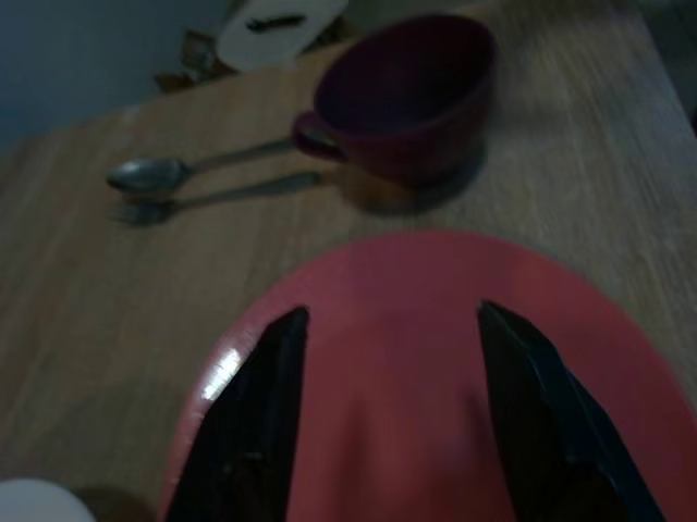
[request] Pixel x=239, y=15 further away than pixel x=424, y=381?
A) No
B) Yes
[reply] B)
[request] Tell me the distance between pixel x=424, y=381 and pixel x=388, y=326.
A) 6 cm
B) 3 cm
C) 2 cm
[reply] B)
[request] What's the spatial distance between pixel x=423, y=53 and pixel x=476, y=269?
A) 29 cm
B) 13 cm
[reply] B)
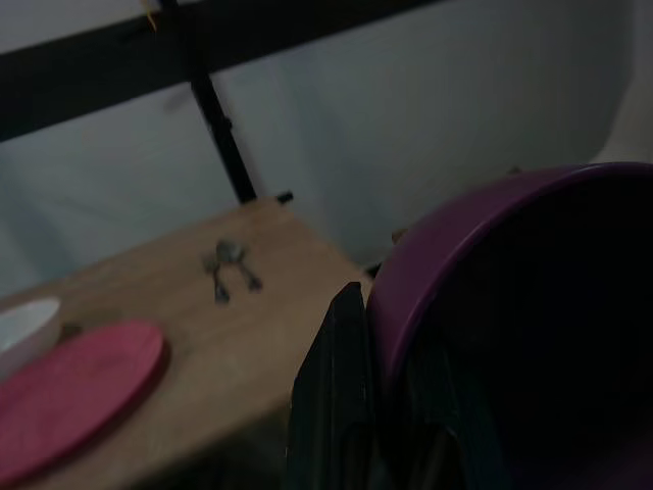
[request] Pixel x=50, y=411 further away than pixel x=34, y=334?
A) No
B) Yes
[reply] A)
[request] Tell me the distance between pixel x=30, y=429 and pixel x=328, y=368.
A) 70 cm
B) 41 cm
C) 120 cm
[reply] B)
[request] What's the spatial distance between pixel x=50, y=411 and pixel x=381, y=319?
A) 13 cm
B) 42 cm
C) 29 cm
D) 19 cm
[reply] B)
